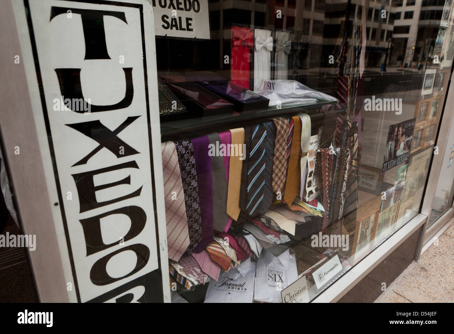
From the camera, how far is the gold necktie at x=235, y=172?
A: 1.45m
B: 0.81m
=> A
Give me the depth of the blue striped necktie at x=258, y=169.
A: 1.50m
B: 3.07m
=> A
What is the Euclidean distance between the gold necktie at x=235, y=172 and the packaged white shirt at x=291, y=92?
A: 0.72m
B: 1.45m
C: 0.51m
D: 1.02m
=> C
